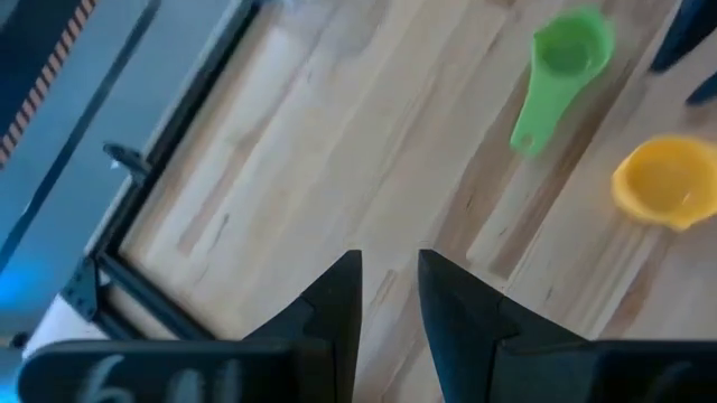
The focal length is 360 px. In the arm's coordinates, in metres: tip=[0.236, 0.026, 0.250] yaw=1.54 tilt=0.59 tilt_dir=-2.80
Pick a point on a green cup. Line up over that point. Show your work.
Green cup: at (574, 44)
Going straight down, the gripper lands at: (436, 274)
Offset right in the image ~ 0.144 m
Offset up in the image ~ 0.221 m
Image right, in the arm's axes = (cos(yaw), sin(yaw)) = (cos(1.54), sin(1.54)) = (0.031, 1.000)
Image up, in the arm's axes = (-sin(yaw), cos(yaw)) = (-1.000, 0.031)
Move = offset right * image right + offset up * image up = 0.144 * (0.031, 1.000) + 0.221 * (-1.000, 0.031) = (-0.217, 0.151) m
New position = tip + move = (0.236, 0.026) + (-0.217, 0.151) = (0.019, 0.177) m
Distance to move = sqrt((-0.217)**2 + 0.151**2) = 0.264 m
Lined up before moving (within 0.02 m)? 0.264 >= 0.02, so no
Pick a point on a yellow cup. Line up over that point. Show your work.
Yellow cup: at (666, 175)
Going straight down, the gripper lands at: (436, 274)
Offset right in the image ~ 0.202 m
Offset up in the image ~ 0.083 m
Image right, in the arm's axes = (cos(yaw), sin(yaw)) = (cos(1.54), sin(1.54)) = (0.031, 1.000)
Image up, in the arm's axes = (-sin(yaw), cos(yaw)) = (-1.000, 0.031)
Move = offset right * image right + offset up * image up = 0.202 * (0.031, 1.000) + 0.083 * (-1.000, 0.031) = (-0.077, 0.205) m
New position = tip + move = (0.236, 0.026) + (-0.077, 0.205) = (0.159, 0.231) m
Distance to move = sqrt((-0.077)**2 + 0.205**2) = 0.219 m
Lined up before moving (within 0.02 m)? 0.219 >= 0.02, so no
